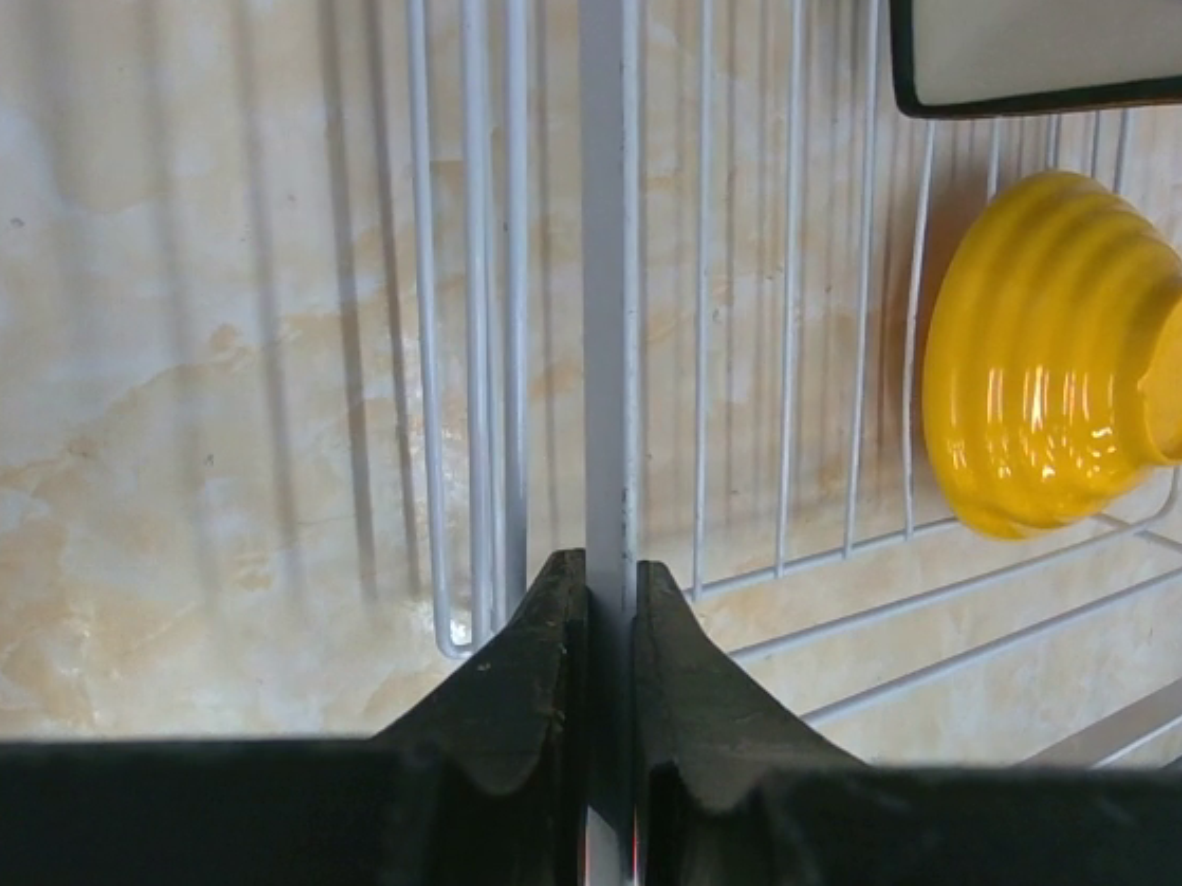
What depth would a depth sensor at the camera report for the yellow bowl located at x=1077, y=347? Give it in millimetres. Tell me briefly.
It's 273 mm away.
How far is the square flowered plate located at x=1026, y=32 from where the picture was taken? Give it in millimetres. Tell me briefly.
Around 233 mm.
Teleop here, how wide is the yellow bowl located at x=1077, y=347 so I can set the jaws? Give it in millimetres. Tell me briefly.
roughly 97 mm
